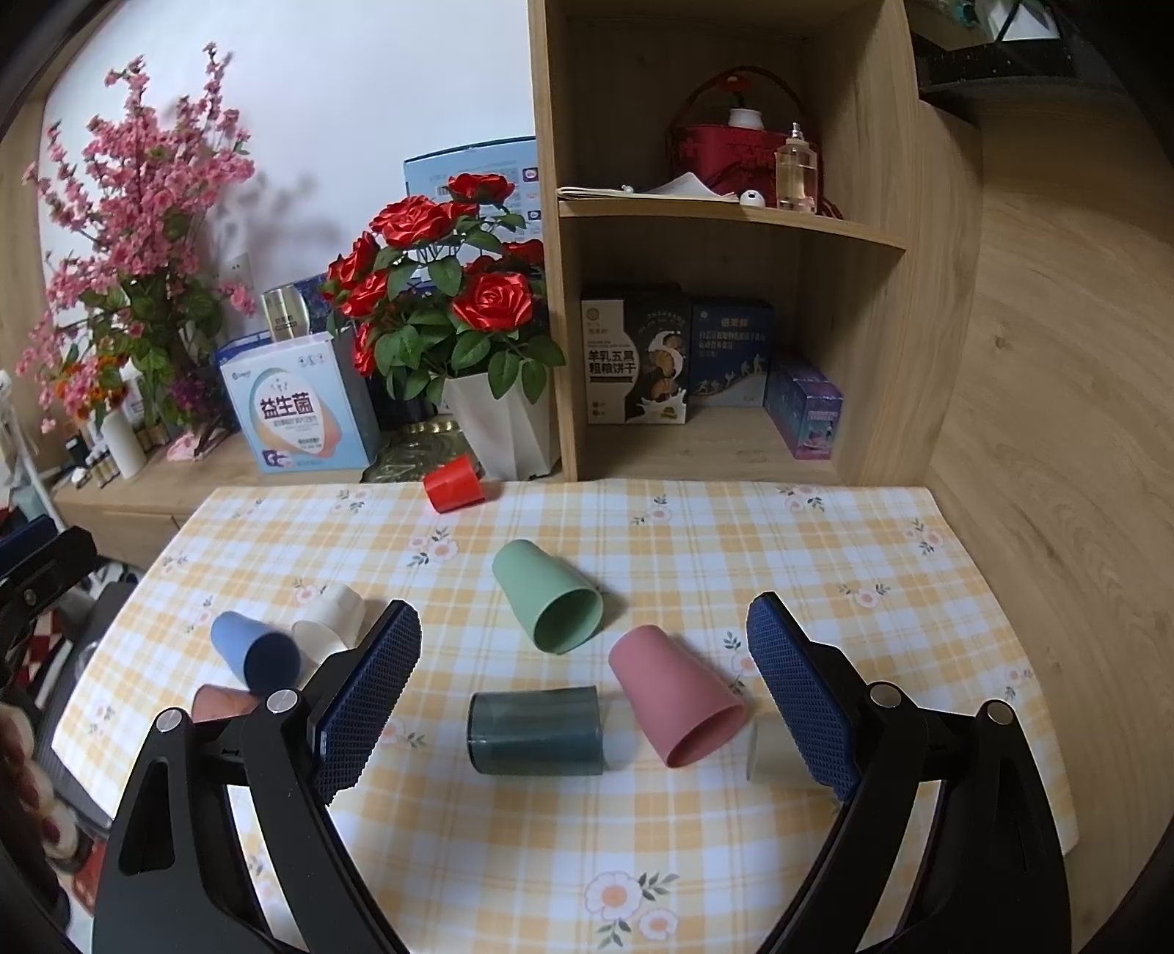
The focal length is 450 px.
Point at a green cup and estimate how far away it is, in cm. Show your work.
Pixel: (572, 617)
Opposite edges: (514, 540), (582, 642)
Size in pixels = sqrt((582 - 514)^2 + (642 - 540)^2) = 123 px
True size: about 11.5 cm
Depth = focal length * true size / size in pixels = 450 * 11.5 / 123 = 42.1 cm
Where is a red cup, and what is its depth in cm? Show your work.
Pixel: (454, 485)
Opposite edges: (443, 465), (461, 506)
Size in pixels = sqrt((461 - 443)^2 + (506 - 465)^2) = 45 px
True size: about 5.6 cm
Depth = focal length * true size / size in pixels = 450 * 5.6 / 45 = 56.0 cm
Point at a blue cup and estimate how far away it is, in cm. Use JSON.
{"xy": [263, 657], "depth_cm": 33.0}
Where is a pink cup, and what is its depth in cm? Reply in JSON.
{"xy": [687, 710], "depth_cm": 26.7}
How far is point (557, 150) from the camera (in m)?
0.376
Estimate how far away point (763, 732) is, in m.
0.259
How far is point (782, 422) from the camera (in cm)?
71.7
